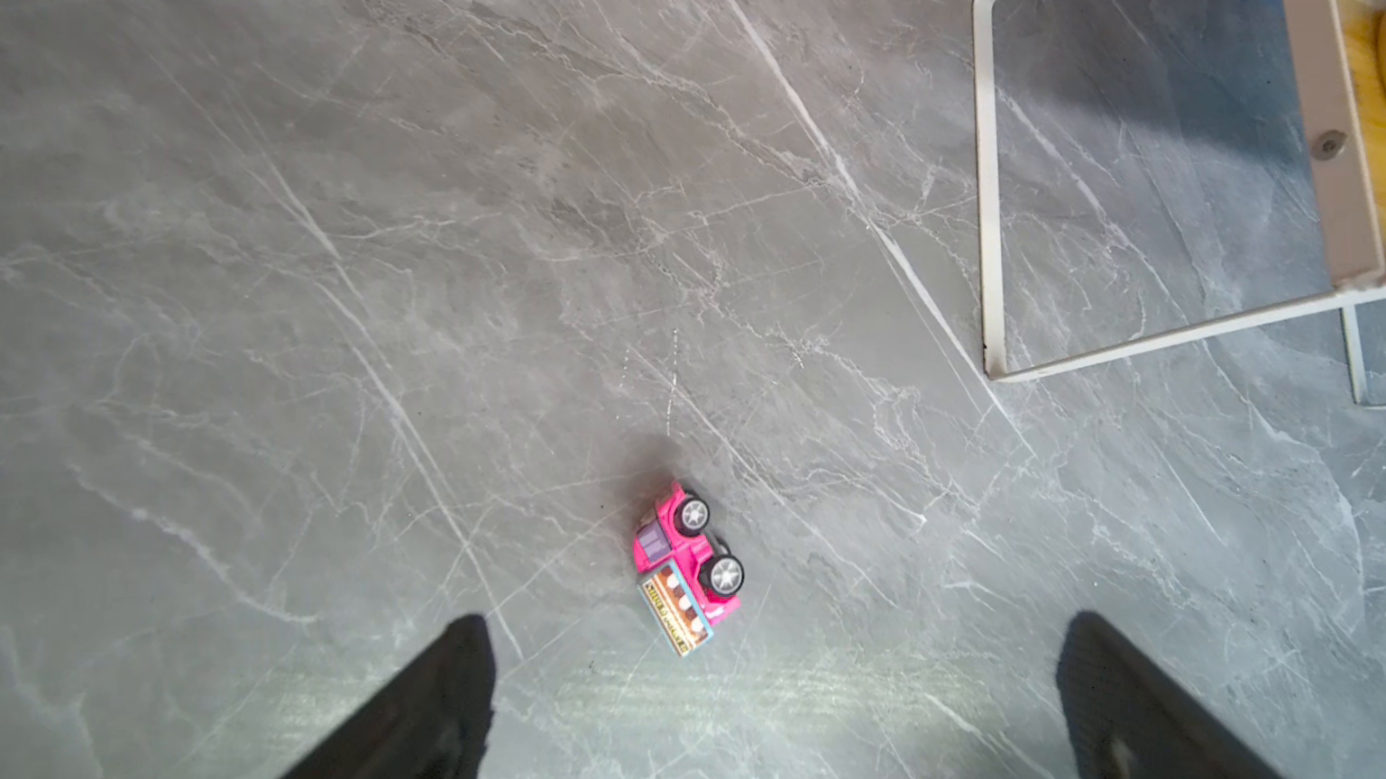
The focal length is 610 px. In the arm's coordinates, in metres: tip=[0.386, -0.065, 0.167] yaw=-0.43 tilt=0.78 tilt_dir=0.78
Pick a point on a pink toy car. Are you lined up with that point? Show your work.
Pink toy car: pixel (687, 569)
Where the gripper would land if lowered straight down: (656, 552)
Error right in the picture ≈ 0.011 m
Error up in the picture ≈ -0.006 m
Picture right, in the arm's axes = (cos(yaw), sin(yaw)) = (cos(-0.43), sin(-0.43)) = (0.909, -0.417)
Picture up, in the arm's axes = (-sin(yaw), cos(yaw)) = (0.417, 0.909)
Move = error right × picture right + error up × picture up = 0.011 × (0.909, -0.417) + (-0.006) × (0.417, 0.909) = (0.007, -0.010) m
Target = tip + move = (0.386, -0.065) + (0.007, -0.010) = (0.393, -0.075) m
Distance to move = √(0.007² + (-0.010)²) = 0.012 m
Lined up (within 0.02 m)? 0.012 < 0.02, so yes
